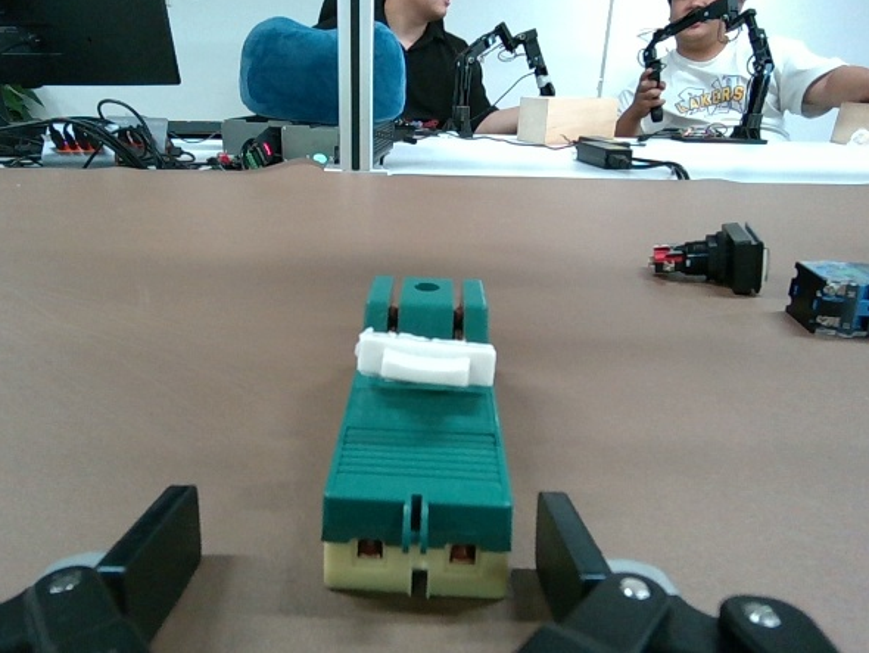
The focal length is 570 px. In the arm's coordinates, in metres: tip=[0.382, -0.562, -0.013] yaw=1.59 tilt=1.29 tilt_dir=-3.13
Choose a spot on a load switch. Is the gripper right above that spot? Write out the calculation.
Load switch: at (417, 462)
Spot straight below the gripper: (367, 521)
Offset right in the image ≈ 0.013 m
Offset up in the image ≈ -0.015 m (as if seen from straight overhead; perspective puts the point's pixel above the landing spot)
Image right, in the arm's axes = (cos(yaw), sin(yaw)) = (cos(1.59), sin(1.59)) = (-0.019, 1.000)
Image up, in the arm's axes = (-sin(yaw), cos(yaw)) = (-1.000, -0.019)
Move = offset right * image right + offset up * image up = 0.013 * (-0.019, 1.000) + (-0.015) * (-1.000, -0.019) = (0.015, 0.013) m
Goal = tip + move = (0.382, -0.562) + (0.015, 0.013) = (0.397, -0.549) m
Distance to move = sqrt(0.015^2 + 0.013^2) = 0.01985 m
Lined up (within 0.02 m)? 0.01985 < 0.02, so yes
